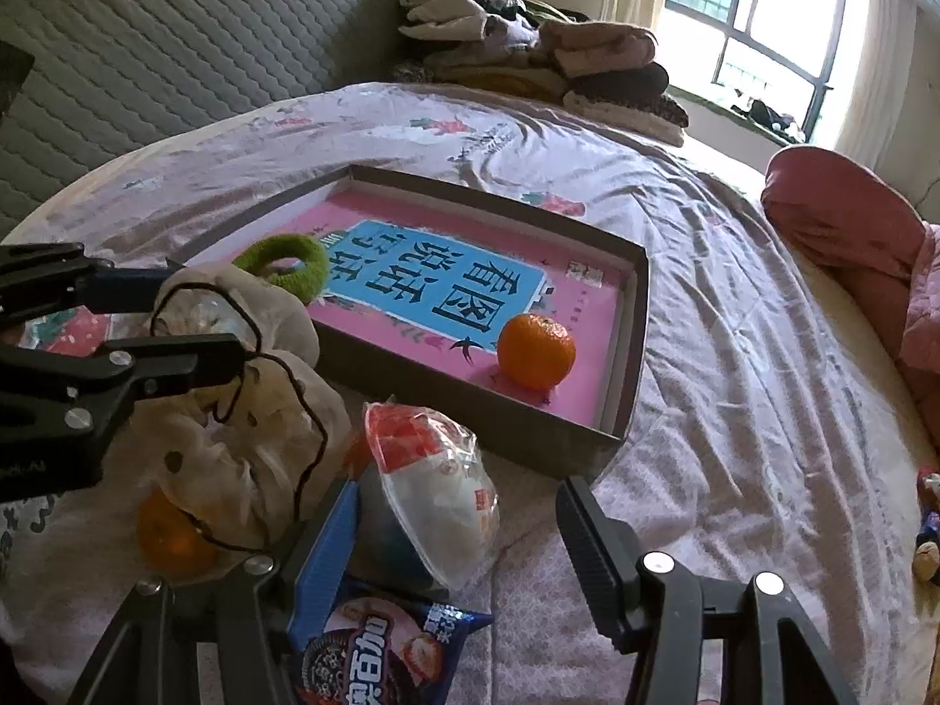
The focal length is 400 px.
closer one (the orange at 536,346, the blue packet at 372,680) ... blue packet
